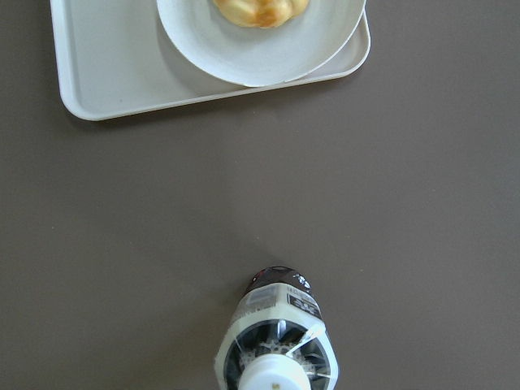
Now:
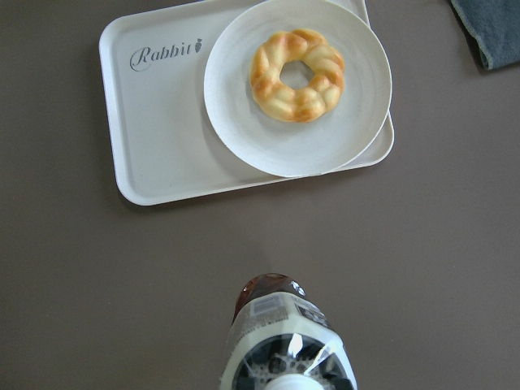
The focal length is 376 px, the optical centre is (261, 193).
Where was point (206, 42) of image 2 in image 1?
out of view
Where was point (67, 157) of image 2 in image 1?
[10, 70]
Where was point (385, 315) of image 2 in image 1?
[356, 244]
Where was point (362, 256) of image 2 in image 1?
[332, 179]
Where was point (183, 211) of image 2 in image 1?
[134, 129]
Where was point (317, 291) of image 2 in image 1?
[280, 216]
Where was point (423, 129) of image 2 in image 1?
[404, 39]
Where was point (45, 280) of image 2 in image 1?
out of view
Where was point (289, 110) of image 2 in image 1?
[251, 11]
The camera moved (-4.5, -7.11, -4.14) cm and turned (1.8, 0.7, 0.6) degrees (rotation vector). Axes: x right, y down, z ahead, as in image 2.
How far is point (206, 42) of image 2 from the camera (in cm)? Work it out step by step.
Same point in image 1: out of view, so can't triangulate
Depth by eye: about 43.8 cm
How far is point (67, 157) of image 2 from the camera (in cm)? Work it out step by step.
Same point in image 1: (10, 70)
Lens distortion: small
Without the rotation = (10, 70) rotated by (-1.8, -0.7, -0.6) degrees = (5, 85)
Parallax in y = 85 - 157 = -72 px
Pixels from centre = 85 - 193 = -108 px
Depth = (focal length * move down - pixels from centre * move ahead) / parallax = (376 * (-7.11) - (-108) * (-4.14)) / (-72) = (-2673.36 - 447.12) / (-72) = -3120.48 / (-72) = 43.3 cm
